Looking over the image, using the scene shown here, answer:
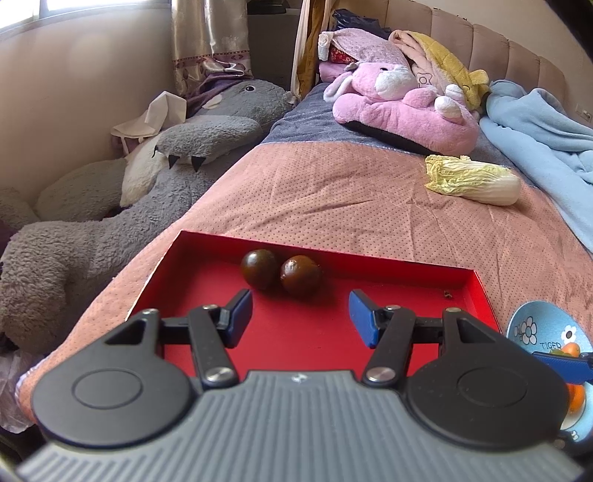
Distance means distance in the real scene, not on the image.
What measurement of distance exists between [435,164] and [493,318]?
0.322 m

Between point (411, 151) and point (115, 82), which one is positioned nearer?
point (411, 151)

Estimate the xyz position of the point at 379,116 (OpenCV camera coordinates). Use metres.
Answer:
(0.172, -0.243, 0.552)

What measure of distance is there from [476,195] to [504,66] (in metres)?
1.748

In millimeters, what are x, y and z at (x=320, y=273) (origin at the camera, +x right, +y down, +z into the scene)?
(18, 42, 255)

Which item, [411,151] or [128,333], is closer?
[128,333]

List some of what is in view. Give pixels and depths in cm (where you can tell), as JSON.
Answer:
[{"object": "red tray", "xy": [408, 304]}, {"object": "grey plush", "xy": [111, 237], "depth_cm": 57.8}, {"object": "napa cabbage", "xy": [473, 180], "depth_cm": 42.5}]

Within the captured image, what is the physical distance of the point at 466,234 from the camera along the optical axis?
36.7cm

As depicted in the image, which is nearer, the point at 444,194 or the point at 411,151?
the point at 444,194

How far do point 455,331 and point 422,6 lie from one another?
2.042 metres

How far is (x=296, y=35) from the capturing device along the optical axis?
1238mm

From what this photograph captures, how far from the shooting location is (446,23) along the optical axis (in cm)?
125.6

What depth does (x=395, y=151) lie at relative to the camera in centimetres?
55.1

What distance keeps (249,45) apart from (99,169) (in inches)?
41.20

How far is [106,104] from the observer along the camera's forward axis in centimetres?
85.5

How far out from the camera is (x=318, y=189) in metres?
0.407

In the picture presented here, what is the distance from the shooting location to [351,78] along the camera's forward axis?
634 millimetres

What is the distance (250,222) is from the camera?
335mm
